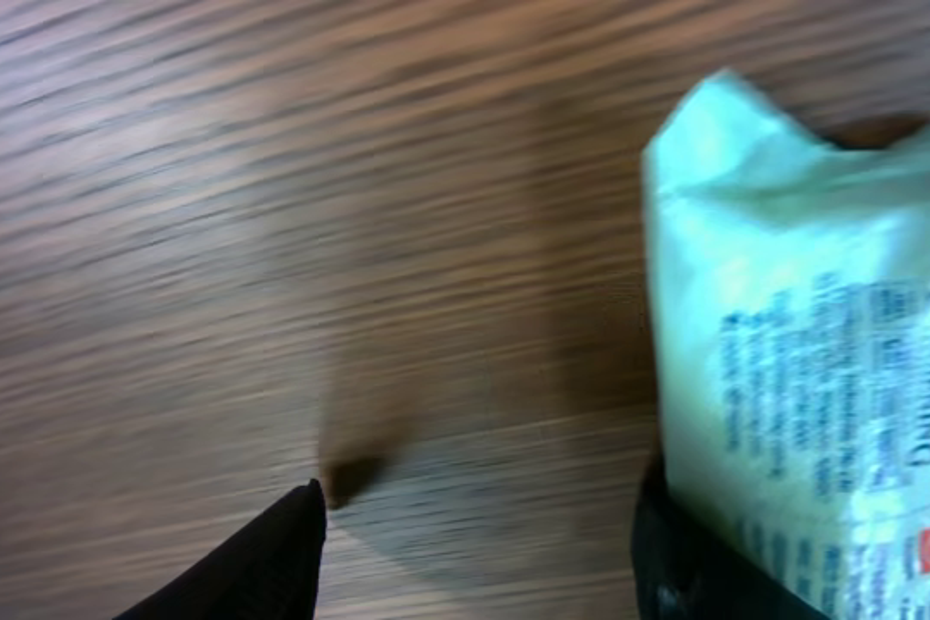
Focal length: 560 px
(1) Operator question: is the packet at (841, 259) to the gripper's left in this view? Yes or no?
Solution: No.
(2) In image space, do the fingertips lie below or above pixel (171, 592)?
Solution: Above.
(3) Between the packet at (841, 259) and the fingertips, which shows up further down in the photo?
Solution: The fingertips.
